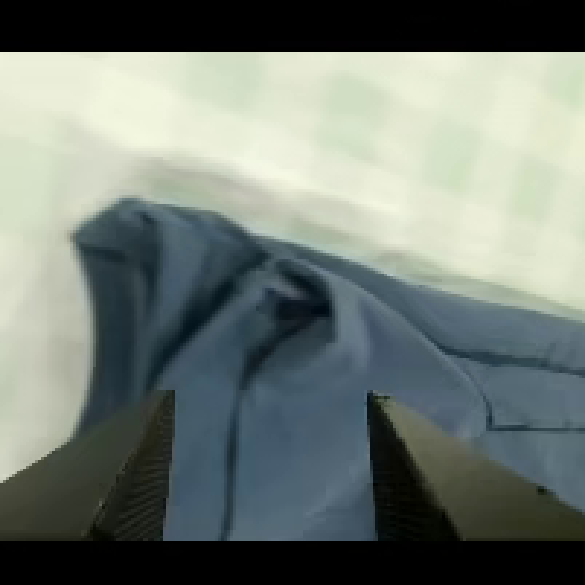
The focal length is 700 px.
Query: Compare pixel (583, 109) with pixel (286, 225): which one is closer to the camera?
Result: Pixel (286, 225)
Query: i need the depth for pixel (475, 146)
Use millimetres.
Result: ~426 millimetres
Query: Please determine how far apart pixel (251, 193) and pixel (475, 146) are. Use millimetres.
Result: ~157 millimetres
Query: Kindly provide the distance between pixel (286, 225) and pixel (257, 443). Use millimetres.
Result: ~112 millimetres
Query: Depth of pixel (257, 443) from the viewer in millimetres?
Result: ~348 millimetres
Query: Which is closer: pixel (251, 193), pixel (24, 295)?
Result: Pixel (24, 295)
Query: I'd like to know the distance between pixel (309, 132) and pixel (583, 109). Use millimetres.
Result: ~219 millimetres
